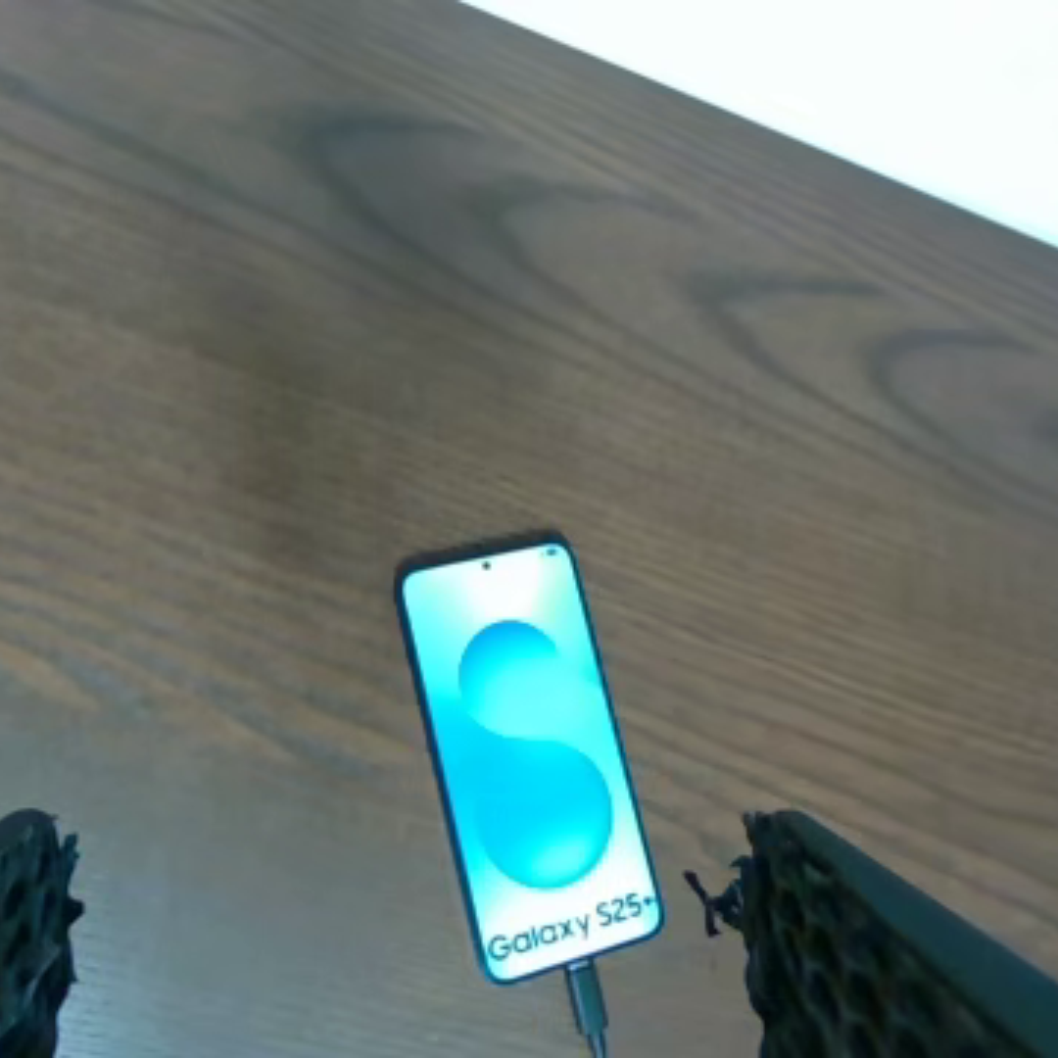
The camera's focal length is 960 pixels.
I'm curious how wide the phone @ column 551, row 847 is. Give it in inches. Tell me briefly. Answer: The physical width of the phone @ column 551, row 847 comes out to 2.9 in.
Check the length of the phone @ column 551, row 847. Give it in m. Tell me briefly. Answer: The length of the phone @ column 551, row 847 is about 0.160 m.
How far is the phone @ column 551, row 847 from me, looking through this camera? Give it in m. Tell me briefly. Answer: Measured from the camera, the phone @ column 551, row 847 is 0.359 m away.
